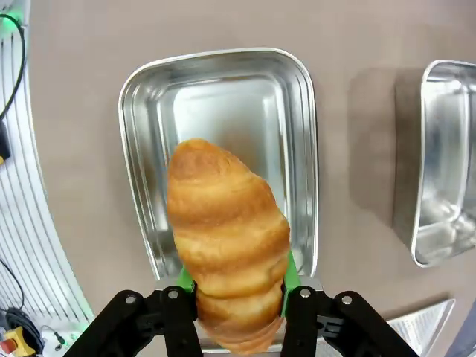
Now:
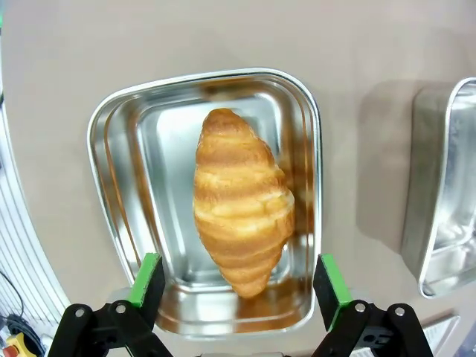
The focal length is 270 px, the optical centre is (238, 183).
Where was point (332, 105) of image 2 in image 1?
[325, 88]
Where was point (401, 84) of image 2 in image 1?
[385, 72]
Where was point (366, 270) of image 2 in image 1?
[361, 243]
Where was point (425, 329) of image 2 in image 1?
[421, 312]
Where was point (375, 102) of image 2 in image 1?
[362, 86]
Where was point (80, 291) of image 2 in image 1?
[89, 268]
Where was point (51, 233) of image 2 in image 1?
[65, 208]
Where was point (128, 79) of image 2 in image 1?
[149, 64]
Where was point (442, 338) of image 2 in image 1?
[438, 322]
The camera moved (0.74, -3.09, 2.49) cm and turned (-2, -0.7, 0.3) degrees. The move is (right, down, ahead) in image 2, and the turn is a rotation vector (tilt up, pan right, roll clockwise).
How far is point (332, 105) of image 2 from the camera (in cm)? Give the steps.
Match in image 1: (325, 88)
Lens distortion: too large to triangulate
Depth by eye ≈ 18.2 cm
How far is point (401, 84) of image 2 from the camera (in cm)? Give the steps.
Match in image 1: (385, 72)
Lens distortion: too large to triangulate
Depth by eye ≈ 17.4 cm
